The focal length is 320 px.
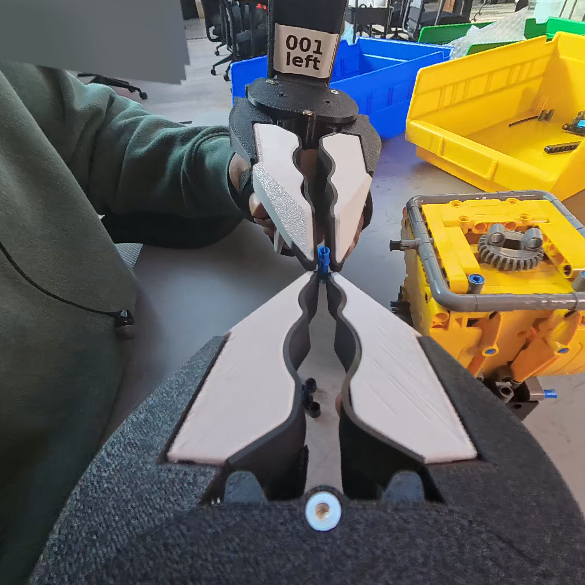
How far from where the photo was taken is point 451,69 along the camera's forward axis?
0.394 meters

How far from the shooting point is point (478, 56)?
15.78 inches

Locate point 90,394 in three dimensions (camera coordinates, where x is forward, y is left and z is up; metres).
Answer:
(0.215, 0.125, -0.066)

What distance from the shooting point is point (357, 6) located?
7.757 ft

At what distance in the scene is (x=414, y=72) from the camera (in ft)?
1.508

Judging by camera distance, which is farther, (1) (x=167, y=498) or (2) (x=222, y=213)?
(2) (x=222, y=213)

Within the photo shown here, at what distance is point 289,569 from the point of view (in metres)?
0.044

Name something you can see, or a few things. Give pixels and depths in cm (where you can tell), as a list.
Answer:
- blue pin (323, 256): 14.1 cm
- blue bin (378, 66)

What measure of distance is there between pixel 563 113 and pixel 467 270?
0.551 metres

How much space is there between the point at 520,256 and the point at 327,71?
0.584ft

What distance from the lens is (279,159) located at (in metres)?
0.174

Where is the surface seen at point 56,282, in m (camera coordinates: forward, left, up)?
(0.217, 0.144, 0.005)

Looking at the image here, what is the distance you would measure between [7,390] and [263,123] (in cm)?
19.5

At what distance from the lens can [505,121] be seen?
0.490 metres

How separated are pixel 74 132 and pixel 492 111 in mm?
545

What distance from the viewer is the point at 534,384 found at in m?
0.164

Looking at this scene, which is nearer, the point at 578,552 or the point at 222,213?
the point at 578,552

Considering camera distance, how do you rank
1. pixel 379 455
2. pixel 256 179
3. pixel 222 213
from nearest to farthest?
pixel 379 455 < pixel 256 179 < pixel 222 213
